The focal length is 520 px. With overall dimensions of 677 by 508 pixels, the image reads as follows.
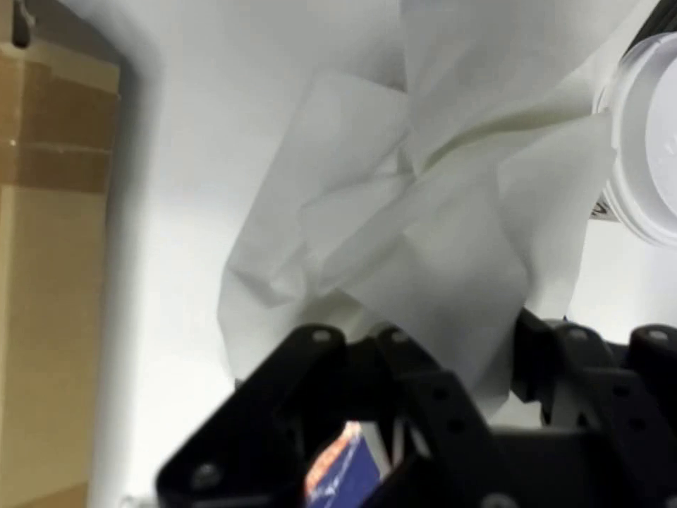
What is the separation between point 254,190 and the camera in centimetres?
29.5

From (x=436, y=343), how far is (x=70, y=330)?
191 mm

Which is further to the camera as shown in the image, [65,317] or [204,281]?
[204,281]

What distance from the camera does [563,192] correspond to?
157 mm

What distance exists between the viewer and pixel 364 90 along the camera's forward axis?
294 mm

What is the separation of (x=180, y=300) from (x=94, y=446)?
0.089 metres

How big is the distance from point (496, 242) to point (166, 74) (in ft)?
0.715

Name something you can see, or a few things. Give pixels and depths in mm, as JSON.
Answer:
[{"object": "napkin", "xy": [434, 240], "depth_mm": 150}]

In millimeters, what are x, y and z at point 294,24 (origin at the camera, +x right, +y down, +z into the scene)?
(-25, -129, 294)

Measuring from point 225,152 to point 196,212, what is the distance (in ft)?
0.122

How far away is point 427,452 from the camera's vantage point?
8.0 centimetres

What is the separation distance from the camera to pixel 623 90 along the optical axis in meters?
0.216

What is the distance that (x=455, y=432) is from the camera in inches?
3.35

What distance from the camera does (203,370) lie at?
294mm

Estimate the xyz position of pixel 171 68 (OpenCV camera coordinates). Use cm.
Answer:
(-9.1, -10.1, 28.8)

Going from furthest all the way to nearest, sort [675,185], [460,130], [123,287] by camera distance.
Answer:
[123,287], [675,185], [460,130]

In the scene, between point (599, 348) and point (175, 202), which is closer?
point (599, 348)

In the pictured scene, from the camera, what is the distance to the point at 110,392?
11.28 inches
